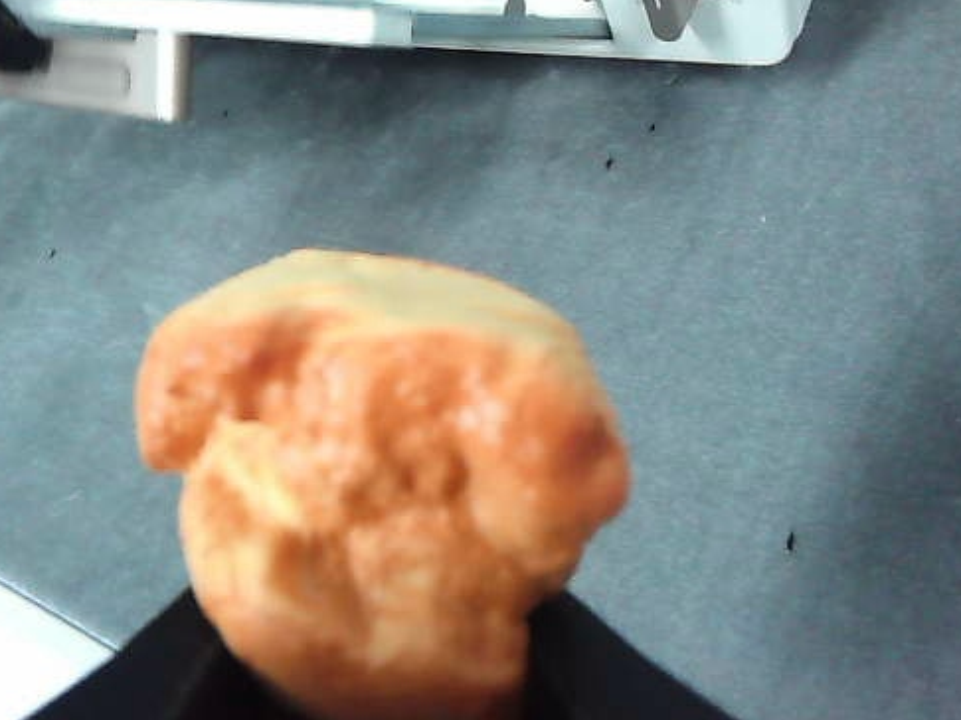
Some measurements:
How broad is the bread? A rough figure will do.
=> 2 inches
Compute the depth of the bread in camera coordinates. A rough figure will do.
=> 3 inches
